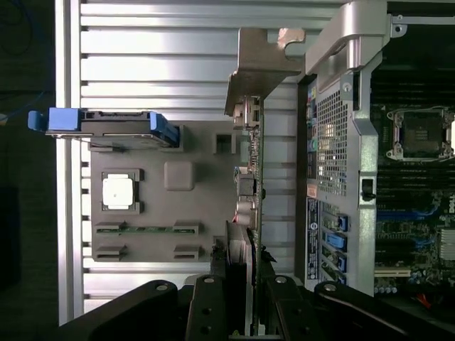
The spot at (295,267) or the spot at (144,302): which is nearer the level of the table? spot at (295,267)
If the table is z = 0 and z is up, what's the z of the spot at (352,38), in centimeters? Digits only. 15.0
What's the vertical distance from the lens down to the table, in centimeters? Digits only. 40.9
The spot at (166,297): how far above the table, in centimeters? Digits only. 31.5
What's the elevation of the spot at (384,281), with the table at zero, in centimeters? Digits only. 0.0
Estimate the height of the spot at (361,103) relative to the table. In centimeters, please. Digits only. 14.1
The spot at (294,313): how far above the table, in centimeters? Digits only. 32.7
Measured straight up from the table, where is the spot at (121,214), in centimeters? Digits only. 1.7
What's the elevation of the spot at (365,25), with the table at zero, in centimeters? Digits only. 15.7
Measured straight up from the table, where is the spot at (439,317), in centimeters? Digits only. 5.5
